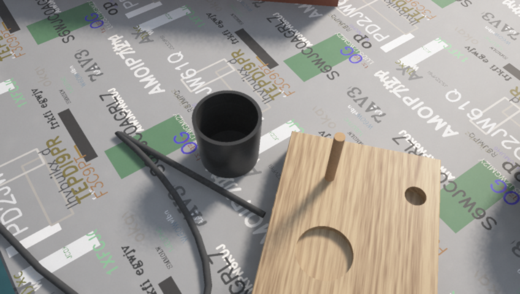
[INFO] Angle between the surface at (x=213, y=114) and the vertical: 2 deg
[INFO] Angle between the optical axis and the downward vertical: 35 deg
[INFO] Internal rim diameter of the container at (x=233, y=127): 3.8cm
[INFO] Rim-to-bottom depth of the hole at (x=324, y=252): 0.4cm
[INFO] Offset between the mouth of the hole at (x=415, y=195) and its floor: 0.7cm
